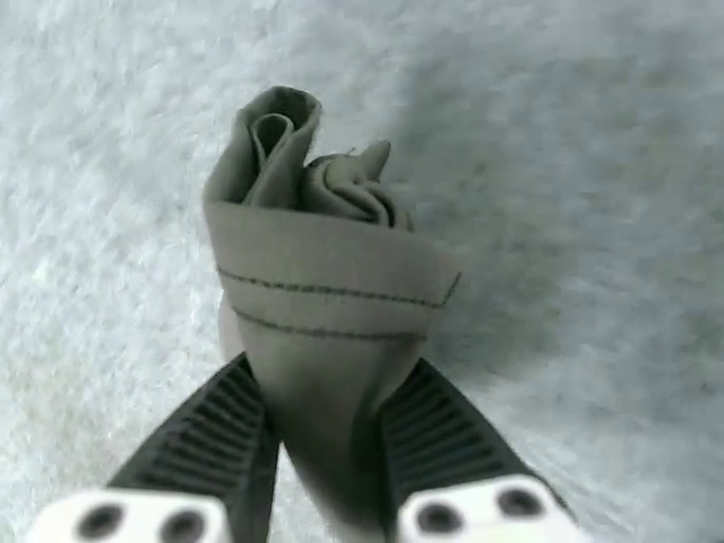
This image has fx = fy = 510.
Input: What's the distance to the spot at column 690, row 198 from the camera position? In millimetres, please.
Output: 185
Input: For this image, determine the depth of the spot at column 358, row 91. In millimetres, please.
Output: 216
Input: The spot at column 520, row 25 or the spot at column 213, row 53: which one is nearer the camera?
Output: spot at column 520, row 25
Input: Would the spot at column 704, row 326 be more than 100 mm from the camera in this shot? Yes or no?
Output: yes
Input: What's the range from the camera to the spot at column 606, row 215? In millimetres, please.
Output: 195
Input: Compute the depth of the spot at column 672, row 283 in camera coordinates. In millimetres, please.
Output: 193
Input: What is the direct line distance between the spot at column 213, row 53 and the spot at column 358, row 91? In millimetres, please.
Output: 72
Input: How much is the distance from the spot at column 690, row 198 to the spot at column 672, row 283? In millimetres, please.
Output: 32
